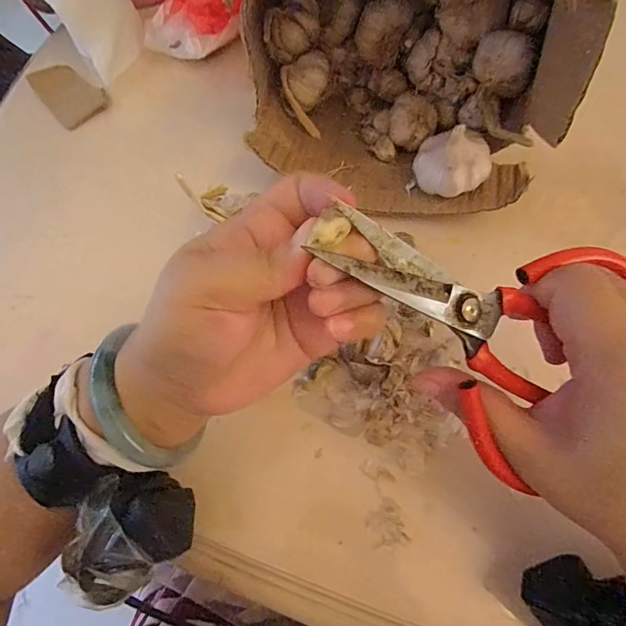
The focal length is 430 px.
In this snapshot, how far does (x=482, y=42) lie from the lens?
1.104 feet

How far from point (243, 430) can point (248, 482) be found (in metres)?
0.03

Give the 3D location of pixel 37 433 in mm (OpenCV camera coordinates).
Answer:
(-132, 58, 207)

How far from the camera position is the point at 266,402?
307 mm

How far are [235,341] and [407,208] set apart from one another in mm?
224

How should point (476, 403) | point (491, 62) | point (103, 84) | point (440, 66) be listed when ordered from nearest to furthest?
point (476, 403)
point (491, 62)
point (440, 66)
point (103, 84)

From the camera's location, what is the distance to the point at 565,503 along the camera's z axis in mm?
183

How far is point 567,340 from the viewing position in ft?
0.57

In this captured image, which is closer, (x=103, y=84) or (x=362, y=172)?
(x=362, y=172)

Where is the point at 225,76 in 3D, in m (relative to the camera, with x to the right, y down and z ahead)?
(-0.096, -0.259, 0.473)

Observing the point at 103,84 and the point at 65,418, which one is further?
the point at 103,84

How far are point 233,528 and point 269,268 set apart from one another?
0.20m

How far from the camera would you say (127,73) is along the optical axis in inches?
18.08

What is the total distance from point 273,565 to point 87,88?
48.1cm

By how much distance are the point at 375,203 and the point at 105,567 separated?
0.987 ft

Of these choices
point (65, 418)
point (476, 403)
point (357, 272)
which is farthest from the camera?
point (65, 418)

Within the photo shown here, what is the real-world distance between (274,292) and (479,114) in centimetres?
27.1

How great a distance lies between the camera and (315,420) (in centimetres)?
29.9

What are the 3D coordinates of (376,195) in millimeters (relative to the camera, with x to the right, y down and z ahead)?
(53, -98, 360)

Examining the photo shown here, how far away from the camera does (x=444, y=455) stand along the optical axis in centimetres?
28.3

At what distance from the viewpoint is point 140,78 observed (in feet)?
1.50

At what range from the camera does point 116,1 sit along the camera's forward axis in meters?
0.43

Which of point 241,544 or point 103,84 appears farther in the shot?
point 103,84
